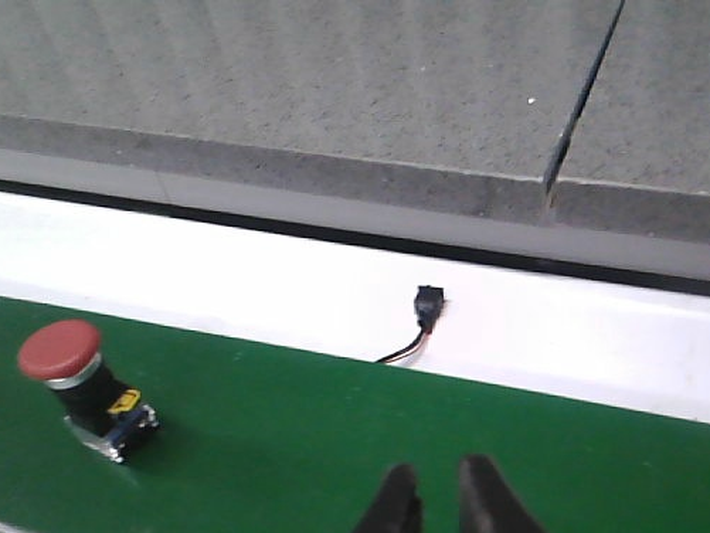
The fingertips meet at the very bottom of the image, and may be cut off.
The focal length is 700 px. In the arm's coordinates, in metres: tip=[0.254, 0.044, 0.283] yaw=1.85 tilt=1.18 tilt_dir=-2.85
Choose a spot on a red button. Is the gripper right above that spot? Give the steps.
Red button: at (60, 348)
Where the gripper would land: (450, 515)
Error right in the image ≈ -0.188 m
Error up in the image ≈ 0.175 m
Image right, in the arm's axes = (cos(yaw), sin(yaw)) = (cos(1.85), sin(1.85)) = (-0.276, 0.961)
Image up, in the arm's axes = (-sin(yaw), cos(yaw)) = (-0.961, -0.276)
Move = error right × image right + error up × image up = -0.188 × (-0.276, 0.961) + 0.175 × (-0.961, -0.276) = (-0.116, -0.229) m
New position = tip + move = (0.254, 0.044) + (-0.116, -0.229) = (0.138, -0.185) m
Distance to move = √((-0.116)² + (-0.229)²) = 0.257 m
Lined up (within 0.02 m)? 0.257 ≥ 0.02, so no
